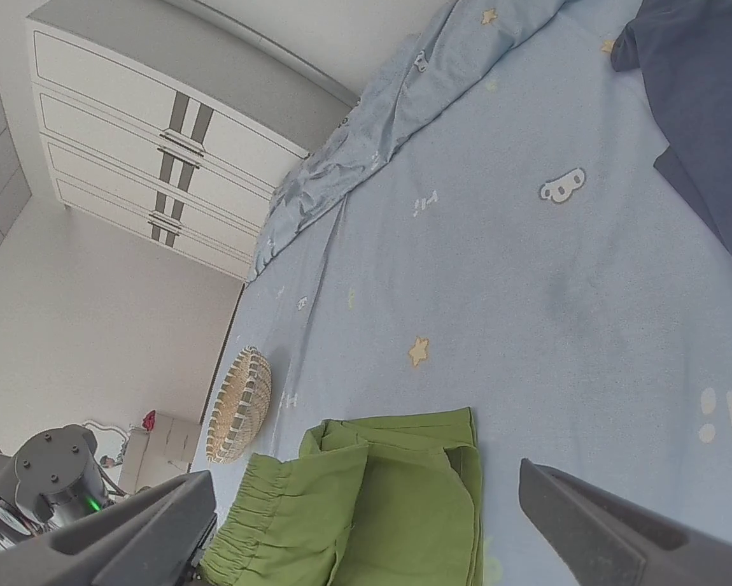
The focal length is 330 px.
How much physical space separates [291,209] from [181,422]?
2994mm

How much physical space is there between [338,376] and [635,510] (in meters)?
0.47

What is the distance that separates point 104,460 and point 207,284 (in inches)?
86.08

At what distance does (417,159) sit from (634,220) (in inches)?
16.65

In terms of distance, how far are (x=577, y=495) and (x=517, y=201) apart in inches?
13.53

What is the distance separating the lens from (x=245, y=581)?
0.588 feet

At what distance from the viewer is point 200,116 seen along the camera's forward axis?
4.254 feet

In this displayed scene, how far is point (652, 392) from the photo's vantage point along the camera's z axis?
0.559ft

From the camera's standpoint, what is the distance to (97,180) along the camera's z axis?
5.642 ft

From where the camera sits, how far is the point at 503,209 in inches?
14.16

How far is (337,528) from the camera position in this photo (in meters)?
0.21

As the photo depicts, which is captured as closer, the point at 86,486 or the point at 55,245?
the point at 86,486

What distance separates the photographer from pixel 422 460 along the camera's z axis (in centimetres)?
27.3

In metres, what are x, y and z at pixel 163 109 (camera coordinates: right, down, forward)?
(-0.920, -0.855, 1.261)

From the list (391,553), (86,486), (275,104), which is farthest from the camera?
(275,104)

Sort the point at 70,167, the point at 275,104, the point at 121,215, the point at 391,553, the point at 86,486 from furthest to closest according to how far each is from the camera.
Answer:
the point at 121,215 > the point at 70,167 > the point at 275,104 > the point at 391,553 > the point at 86,486

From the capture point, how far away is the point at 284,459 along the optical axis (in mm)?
530

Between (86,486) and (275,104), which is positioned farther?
(275,104)

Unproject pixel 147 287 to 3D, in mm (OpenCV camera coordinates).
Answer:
(-2339, -82, 3124)

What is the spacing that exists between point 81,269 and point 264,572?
3936 mm

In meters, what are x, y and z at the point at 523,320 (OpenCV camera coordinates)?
(0.144, 0.023, 0.283)

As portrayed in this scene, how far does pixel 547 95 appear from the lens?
362 millimetres
